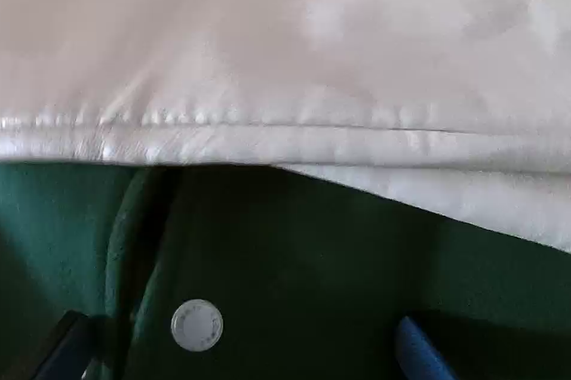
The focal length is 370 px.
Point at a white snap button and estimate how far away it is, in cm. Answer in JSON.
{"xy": [196, 324], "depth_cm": 10.5}
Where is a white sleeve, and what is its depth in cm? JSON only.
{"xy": [240, 41], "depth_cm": 10.3}
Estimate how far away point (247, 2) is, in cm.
10.8
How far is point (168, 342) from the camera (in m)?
0.11
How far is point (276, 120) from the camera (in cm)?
9.3
